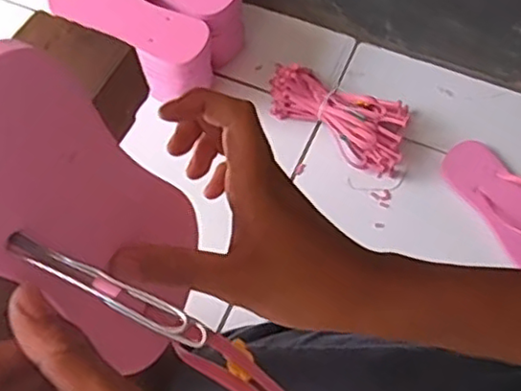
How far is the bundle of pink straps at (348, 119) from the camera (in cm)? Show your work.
Edges: (269, 90), (404, 139)
Physical size ≈ 20.7 cm
Size in pixels = sqrt((404 - 269)^2 + (139 - 90)^2) = 144 px
Focal length ≈ 630 px
Depth = focal length * physical size / size in pixels = 630 * 20.7 / 144 = 90.6 cm
